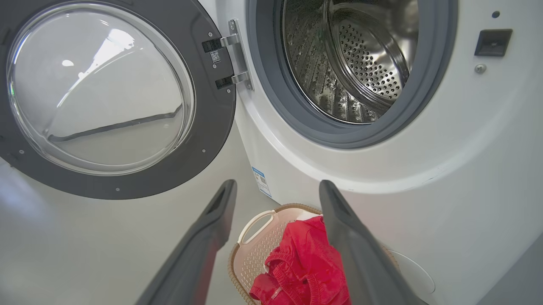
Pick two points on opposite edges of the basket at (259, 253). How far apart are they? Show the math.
Actual size ≈ 20.3 cm
Edge pixels: (236, 288), (295, 203)
Size in pixels = √((295 − 236)² + (288 − 203)²) = 103 px
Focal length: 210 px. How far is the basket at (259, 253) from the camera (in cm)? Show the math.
Distance from the camera = focal length × actual size / size in pixels = 210 × 20.3 / 103 = 41.4 cm
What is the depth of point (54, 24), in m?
0.281
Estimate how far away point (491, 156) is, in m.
0.187
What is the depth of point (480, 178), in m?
0.202
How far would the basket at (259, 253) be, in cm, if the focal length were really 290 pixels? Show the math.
Distance from the camera = focal length × actual size / size in pixels = 290 × 20.3 / 103 = 57.2 cm
